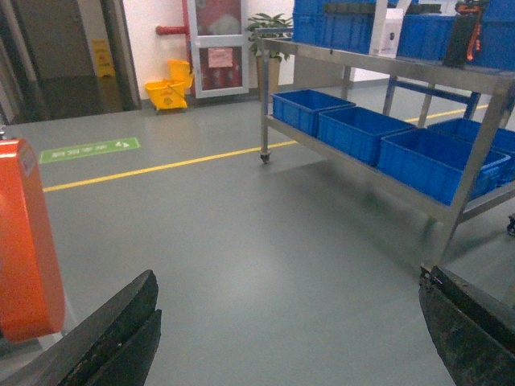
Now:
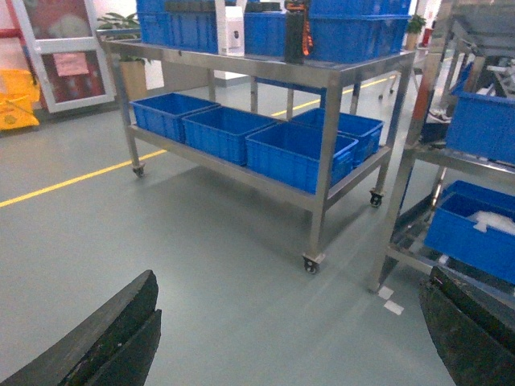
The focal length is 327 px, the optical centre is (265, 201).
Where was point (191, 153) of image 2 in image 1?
[321, 148]
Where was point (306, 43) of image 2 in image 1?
[473, 47]
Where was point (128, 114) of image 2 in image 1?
[267, 105]
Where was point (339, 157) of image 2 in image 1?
[486, 171]
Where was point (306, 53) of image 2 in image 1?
[469, 58]
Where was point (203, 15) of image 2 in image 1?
[359, 17]
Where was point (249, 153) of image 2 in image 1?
[381, 154]
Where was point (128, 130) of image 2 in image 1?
[264, 119]
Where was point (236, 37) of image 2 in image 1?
[392, 39]
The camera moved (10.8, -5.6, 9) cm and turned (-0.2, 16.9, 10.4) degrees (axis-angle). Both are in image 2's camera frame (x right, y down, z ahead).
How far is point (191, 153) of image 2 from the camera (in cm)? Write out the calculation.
Same point in image 1: (321, 148)
Lens distortion: small
With the camera's turn undone = (321, 148) rotated by (0.2, -16.9, -10.4) degrees = (214, 147)
Shift in x = 214 - 191 = 23 px
Pixels from centre = 214 - 265 = -51 px
Depth = (focal length * move right - pixels from centre * move ahead) / shift = (327 * 10.8 - (-51) * 9) / 23 = (3531.6 - (-459)) / 23 = 3990.6 / 23 = 173.5 cm
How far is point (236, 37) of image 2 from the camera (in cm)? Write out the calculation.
Same point in image 1: (392, 39)
Lens distortion: small
With the camera's turn undone = (392, 39) rotated by (0.2, -16.9, -10.4) degrees = (261, 36)
Shift in x = 261 - 236 = 25 px
Pixels from centre = 261 - 265 = -4 px
Depth = (focal length * move right - pixels from centre * move ahead) / shift = (327 * 10.8 - (-4) * 9) / 25 = (3531.6 - (-36)) / 25 = 3567.6 / 25 = 142.7 cm
